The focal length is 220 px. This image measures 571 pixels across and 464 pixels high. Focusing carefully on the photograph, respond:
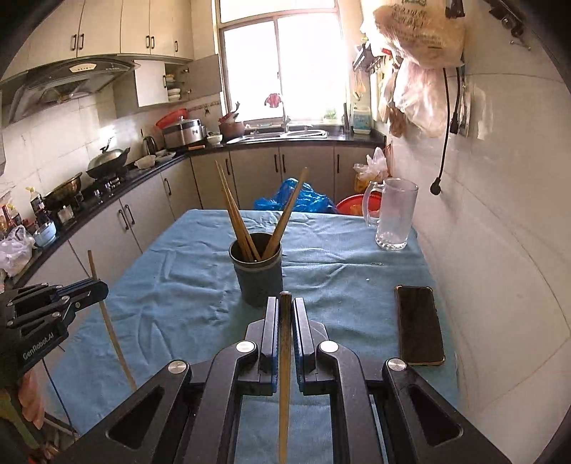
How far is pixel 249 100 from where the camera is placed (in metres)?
1.741

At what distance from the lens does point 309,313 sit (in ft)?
1.146

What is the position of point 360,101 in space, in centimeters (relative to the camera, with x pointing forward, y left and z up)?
(137.0, -62.4, 114.6)

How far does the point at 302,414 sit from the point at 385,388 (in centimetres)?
22.8

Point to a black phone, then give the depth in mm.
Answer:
(419, 324), 289 mm

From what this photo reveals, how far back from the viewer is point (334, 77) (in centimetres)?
145.4

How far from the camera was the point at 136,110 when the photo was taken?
1190 mm

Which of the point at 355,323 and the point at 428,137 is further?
the point at 428,137

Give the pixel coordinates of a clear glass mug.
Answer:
(394, 217)

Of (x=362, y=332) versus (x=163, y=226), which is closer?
(x=362, y=332)

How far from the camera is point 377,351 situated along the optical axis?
277mm

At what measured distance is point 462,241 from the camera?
41.9 centimetres

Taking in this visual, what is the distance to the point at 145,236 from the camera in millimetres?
1184

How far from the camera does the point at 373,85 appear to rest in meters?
1.152

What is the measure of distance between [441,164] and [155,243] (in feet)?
2.832

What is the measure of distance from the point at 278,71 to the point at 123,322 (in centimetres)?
211.6

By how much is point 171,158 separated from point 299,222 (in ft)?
4.291

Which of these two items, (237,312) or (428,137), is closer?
(237,312)

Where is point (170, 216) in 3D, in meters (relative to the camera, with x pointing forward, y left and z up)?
(1.410, 0.791, 0.216)
